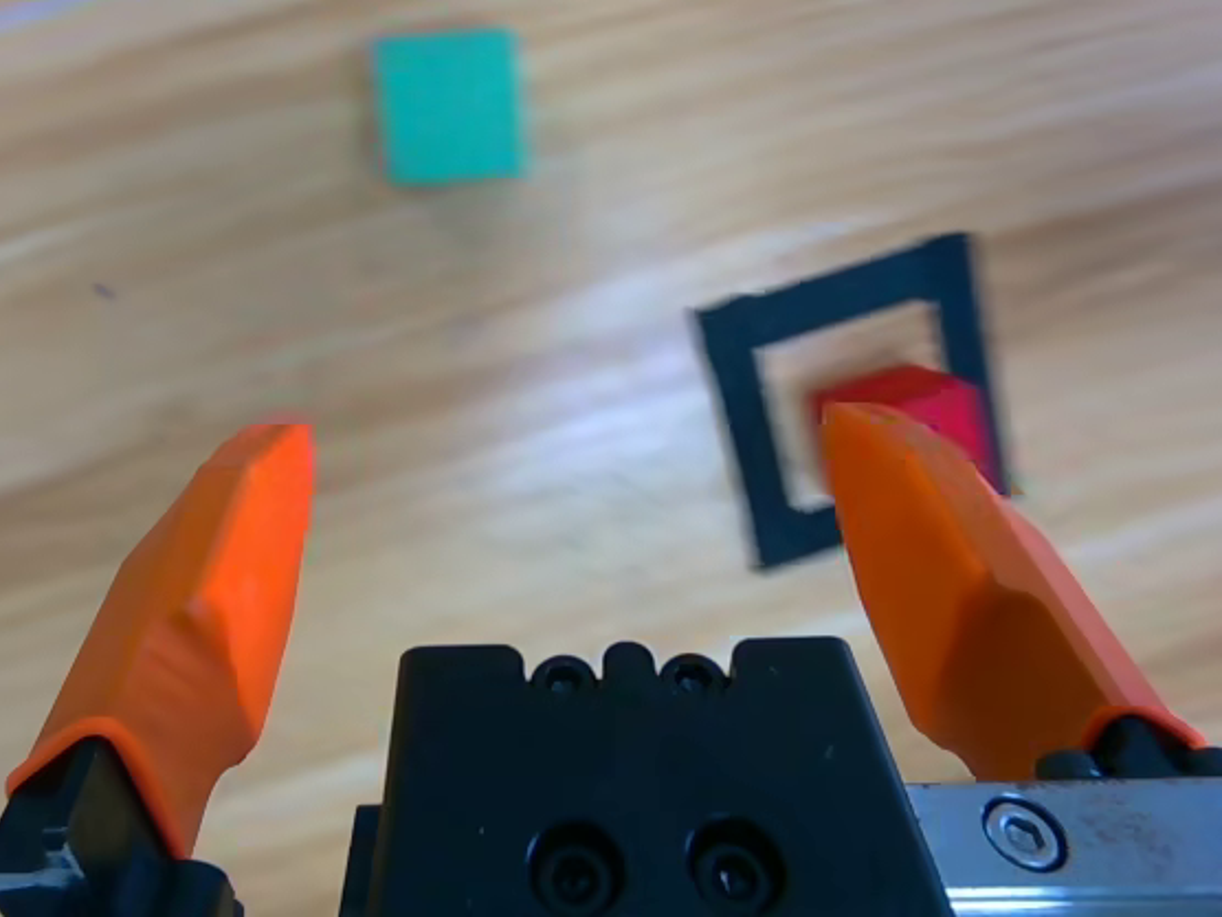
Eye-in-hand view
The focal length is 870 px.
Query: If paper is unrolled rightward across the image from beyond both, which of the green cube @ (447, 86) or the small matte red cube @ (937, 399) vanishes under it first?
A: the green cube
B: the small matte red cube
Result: A
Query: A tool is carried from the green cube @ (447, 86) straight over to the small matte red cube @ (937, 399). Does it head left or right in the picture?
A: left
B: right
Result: B
